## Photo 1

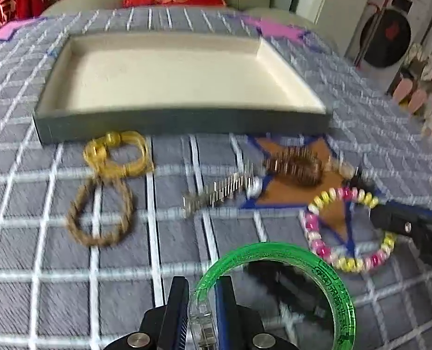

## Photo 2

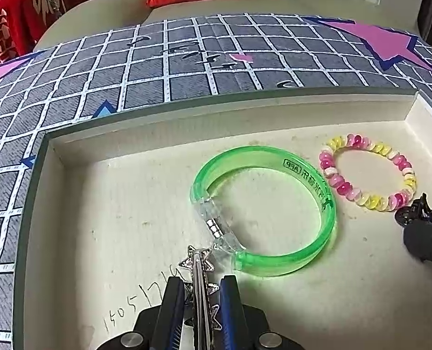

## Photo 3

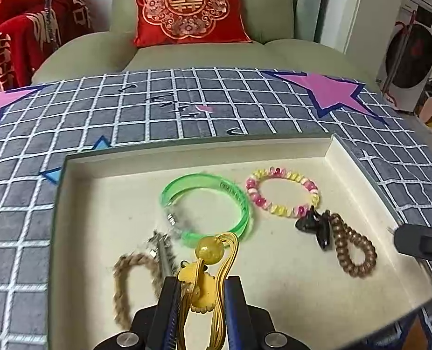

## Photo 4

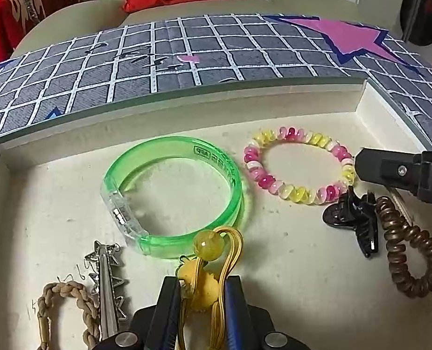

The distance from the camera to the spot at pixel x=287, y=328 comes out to 11.5 centimetres.
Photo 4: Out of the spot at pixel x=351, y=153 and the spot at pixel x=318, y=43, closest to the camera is the spot at pixel x=351, y=153.
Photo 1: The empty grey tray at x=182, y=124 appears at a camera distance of 25.3 centimetres.
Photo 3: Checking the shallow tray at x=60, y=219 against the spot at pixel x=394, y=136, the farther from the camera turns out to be the spot at pixel x=394, y=136.
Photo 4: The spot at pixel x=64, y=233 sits 14.6 centimetres from the camera.
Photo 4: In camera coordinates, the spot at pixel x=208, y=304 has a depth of 10.8 centimetres.
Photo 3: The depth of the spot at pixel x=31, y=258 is 20.0 centimetres.
